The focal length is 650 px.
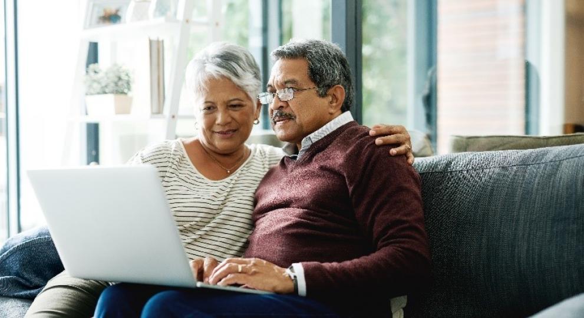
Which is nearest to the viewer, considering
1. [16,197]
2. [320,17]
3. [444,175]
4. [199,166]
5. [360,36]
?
[444,175]

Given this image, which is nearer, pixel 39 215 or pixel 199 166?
pixel 199 166

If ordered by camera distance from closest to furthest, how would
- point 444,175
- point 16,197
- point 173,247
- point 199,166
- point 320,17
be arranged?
1. point 173,247
2. point 444,175
3. point 199,166
4. point 16,197
5. point 320,17

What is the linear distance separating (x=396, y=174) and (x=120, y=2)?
2.02 meters

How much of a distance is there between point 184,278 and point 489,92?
396 centimetres

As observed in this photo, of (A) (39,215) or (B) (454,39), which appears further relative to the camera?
(B) (454,39)

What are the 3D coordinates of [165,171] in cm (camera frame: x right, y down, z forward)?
(-38, 4, 194)

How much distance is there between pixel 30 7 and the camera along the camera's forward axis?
3322 mm

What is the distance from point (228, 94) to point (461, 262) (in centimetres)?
85

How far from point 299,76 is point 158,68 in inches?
44.3

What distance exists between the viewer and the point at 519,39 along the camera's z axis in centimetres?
466

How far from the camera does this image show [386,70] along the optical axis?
5195 mm

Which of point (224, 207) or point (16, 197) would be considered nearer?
point (224, 207)

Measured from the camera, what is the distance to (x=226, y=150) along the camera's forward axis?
2002 mm

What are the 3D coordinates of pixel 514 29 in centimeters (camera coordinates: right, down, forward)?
(160, -93, 469)

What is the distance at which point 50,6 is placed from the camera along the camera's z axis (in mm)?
3420

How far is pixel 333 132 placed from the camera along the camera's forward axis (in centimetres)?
175

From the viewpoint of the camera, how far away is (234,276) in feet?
4.59

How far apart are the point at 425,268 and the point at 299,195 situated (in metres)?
0.39

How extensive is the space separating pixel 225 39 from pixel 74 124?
1.63 m

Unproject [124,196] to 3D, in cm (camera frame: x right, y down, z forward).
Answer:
(-33, 8, 131)

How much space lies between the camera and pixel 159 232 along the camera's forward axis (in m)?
1.30

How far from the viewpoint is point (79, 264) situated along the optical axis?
150 centimetres
